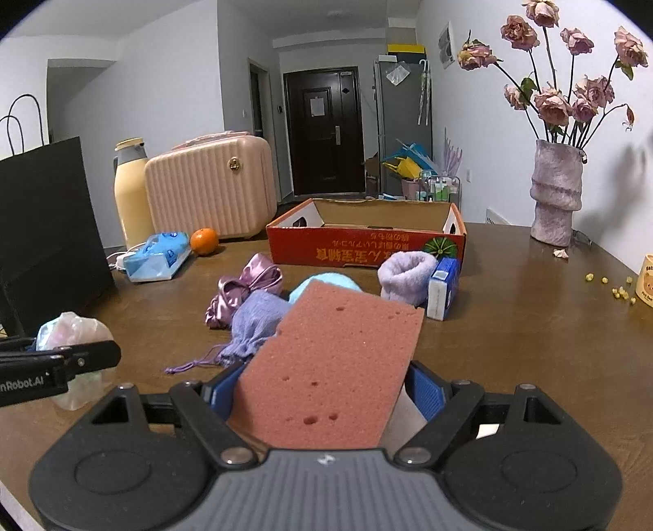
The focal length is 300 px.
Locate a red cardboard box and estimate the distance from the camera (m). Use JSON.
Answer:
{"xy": [367, 241], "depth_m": 0.462}

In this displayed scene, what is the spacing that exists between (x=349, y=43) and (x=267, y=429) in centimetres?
514.6

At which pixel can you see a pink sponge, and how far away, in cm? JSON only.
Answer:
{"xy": [331, 367], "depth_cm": 12.4}

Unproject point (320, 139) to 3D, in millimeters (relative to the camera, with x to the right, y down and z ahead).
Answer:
(-108, -2474, 4407)

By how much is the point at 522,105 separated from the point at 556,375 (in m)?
0.62

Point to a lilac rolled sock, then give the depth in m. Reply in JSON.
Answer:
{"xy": [405, 273], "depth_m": 0.360}

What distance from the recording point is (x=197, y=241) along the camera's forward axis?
0.59 metres

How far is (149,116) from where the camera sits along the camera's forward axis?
7.711ft

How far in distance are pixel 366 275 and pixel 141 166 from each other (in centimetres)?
64.8

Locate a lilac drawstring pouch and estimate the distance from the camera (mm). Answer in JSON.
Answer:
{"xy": [257, 322], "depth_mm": 297}

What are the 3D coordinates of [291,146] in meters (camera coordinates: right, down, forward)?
(-0.580, -2.412, 4.500)

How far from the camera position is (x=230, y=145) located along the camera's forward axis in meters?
0.56

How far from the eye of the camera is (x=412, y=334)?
136 millimetres

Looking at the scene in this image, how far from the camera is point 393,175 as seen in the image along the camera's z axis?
2.87 metres

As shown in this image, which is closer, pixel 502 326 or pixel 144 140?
pixel 502 326

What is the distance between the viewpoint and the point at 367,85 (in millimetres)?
3845

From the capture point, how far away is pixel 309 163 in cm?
462.2

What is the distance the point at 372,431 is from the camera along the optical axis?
10.2 centimetres

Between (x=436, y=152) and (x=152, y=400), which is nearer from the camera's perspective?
(x=152, y=400)

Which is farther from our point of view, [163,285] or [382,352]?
[163,285]

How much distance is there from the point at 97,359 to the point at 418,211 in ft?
2.07

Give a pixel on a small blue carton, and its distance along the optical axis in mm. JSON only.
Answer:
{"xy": [443, 287], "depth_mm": 329}
